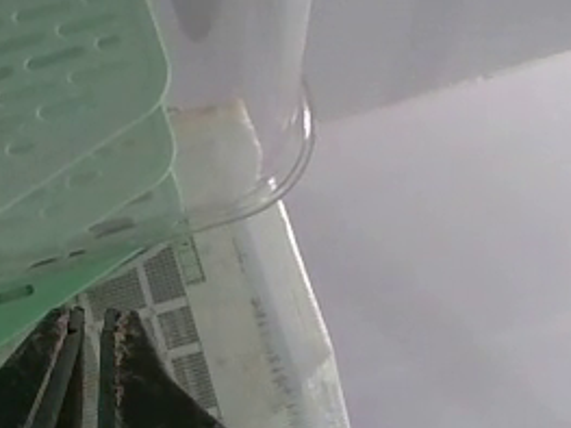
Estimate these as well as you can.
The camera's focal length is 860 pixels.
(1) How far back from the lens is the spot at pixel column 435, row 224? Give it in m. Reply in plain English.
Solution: The z-distance from the camera to the spot at pixel column 435, row 224 is 0.839 m.
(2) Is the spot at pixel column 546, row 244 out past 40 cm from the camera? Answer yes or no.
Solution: yes
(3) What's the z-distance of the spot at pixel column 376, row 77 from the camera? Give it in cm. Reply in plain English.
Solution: The spot at pixel column 376, row 77 is at a depth of 80.9 cm.
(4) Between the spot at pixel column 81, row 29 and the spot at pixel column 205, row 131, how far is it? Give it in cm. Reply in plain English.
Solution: The direct distance between the spot at pixel column 205, row 131 and the spot at pixel column 81, row 29 works out to 17.1 cm.
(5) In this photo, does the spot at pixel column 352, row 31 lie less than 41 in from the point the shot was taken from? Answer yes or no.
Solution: yes
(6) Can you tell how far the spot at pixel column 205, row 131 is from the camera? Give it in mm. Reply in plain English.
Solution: The spot at pixel column 205, row 131 appears at a camera distance of 527 mm.
